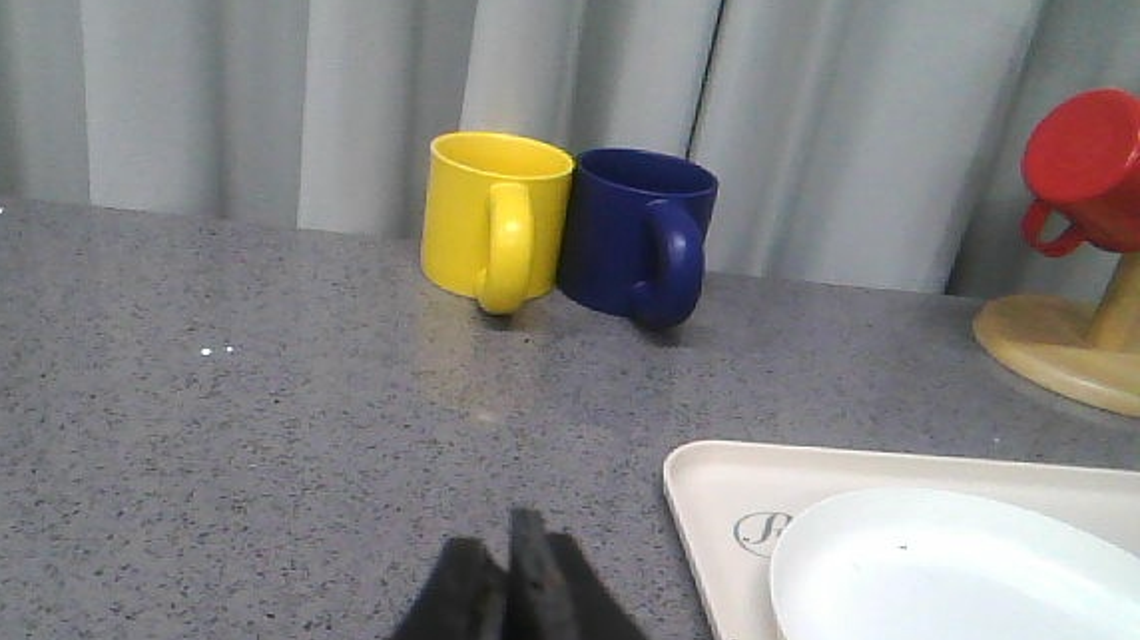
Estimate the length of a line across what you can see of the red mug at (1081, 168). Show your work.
Actual span: about 8.0 cm
Edges: (1081, 94), (1081, 242)
Span in pixels = 242 - 94 = 148 px
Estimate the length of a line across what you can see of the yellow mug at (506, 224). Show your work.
Actual span: about 8.1 cm
Edges: (428, 211), (560, 233)
Span in pixels = sqrt((560 - 428)^2 + (233 - 211)^2) = 134 px
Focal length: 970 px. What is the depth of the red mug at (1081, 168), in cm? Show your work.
Depth = focal length * actual span / span in pixels = 970 * 8.0 / 148 = 52.4 cm
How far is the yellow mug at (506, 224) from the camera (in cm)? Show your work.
Depth = focal length * actual span / span in pixels = 970 * 8.1 / 134 = 58.6 cm
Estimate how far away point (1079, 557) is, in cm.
41.0
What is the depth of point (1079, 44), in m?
0.64
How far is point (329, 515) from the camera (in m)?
0.40
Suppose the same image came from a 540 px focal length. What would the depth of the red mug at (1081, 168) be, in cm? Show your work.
Depth = focal length * actual span / span in pixels = 540 * 8.0 / 148 = 29.2 cm
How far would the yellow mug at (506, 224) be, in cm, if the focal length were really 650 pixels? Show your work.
Depth = focal length * actual span / span in pixels = 650 * 8.1 / 134 = 39.3 cm
